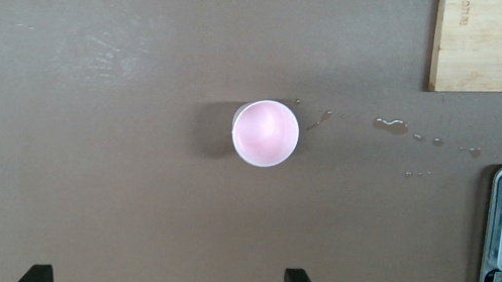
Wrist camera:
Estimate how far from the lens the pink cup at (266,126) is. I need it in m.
0.515 m
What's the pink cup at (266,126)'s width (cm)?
8.2 cm
